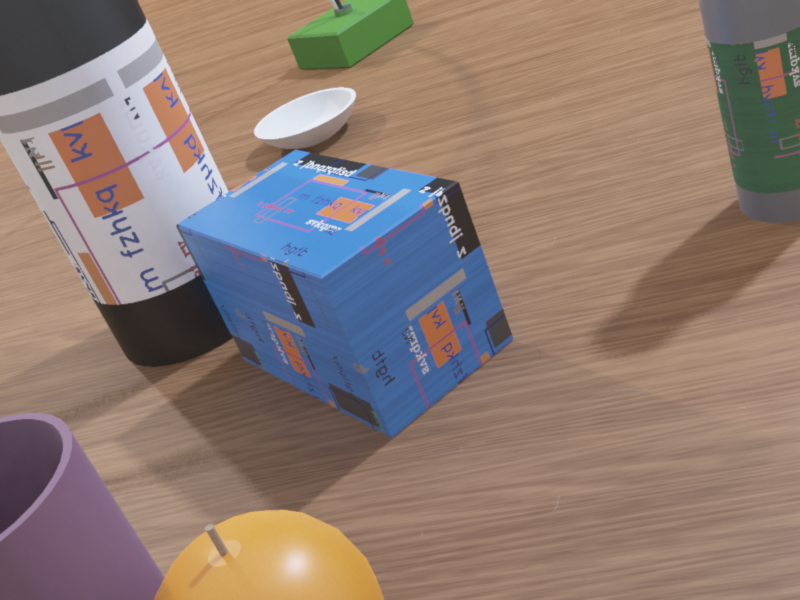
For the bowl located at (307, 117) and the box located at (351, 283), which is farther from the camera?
bowl
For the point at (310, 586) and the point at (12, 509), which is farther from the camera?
point at (12, 509)
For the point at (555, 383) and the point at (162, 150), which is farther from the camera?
point at (162, 150)
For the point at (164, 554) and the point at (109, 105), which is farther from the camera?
point at (109, 105)
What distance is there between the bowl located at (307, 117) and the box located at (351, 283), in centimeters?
40.9
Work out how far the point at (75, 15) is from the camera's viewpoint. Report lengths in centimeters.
45.6
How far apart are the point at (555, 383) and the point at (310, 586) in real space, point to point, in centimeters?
16.3
